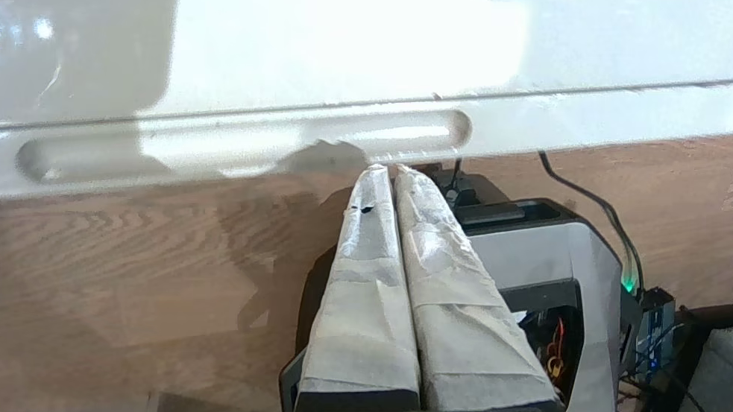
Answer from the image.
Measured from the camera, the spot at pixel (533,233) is 24.9 inches away.
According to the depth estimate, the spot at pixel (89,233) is 29.4 inches from the camera.
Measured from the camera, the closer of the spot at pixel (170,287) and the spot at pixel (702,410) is the spot at pixel (170,287).
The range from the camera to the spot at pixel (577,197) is 37.2 inches.
